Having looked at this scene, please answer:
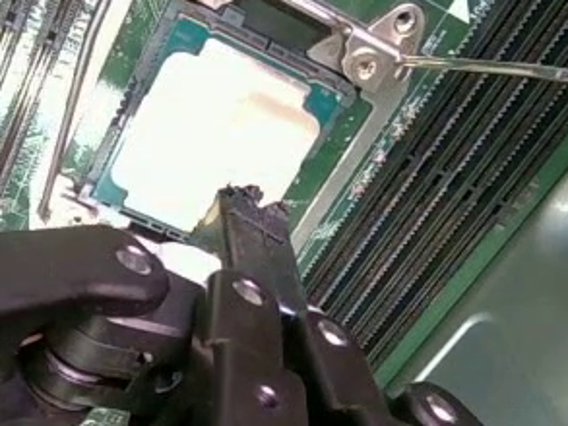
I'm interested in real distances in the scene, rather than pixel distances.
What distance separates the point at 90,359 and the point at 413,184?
127 millimetres

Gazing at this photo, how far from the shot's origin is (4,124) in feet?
0.620

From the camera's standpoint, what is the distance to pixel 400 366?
0.244m

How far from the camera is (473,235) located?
0.724 ft

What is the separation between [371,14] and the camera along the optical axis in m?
0.192

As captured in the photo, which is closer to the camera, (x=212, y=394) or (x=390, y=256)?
(x=212, y=394)

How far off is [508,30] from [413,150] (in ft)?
0.117

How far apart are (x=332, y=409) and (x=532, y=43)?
12.5 cm

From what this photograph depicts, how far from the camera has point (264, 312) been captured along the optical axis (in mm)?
118

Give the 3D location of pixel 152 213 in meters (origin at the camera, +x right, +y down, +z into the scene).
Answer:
(-0.035, 0.000, 0.202)

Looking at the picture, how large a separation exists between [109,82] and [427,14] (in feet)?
0.256

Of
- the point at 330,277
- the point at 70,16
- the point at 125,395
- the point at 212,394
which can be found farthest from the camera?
the point at 330,277

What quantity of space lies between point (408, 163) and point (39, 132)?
0.312ft

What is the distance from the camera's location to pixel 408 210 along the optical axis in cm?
21.3

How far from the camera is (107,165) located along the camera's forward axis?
0.637 ft

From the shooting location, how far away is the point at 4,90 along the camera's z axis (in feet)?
0.606

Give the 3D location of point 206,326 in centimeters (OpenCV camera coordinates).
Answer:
(-1.1, 1.6, 10.8)

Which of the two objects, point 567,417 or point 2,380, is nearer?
point 2,380

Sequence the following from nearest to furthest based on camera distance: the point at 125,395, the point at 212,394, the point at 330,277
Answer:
the point at 212,394
the point at 125,395
the point at 330,277

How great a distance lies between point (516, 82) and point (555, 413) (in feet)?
0.268

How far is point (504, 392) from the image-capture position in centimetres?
20.8

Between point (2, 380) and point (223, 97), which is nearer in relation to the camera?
point (2, 380)

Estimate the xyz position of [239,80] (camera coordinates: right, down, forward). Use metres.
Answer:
(-0.011, -0.031, 0.187)
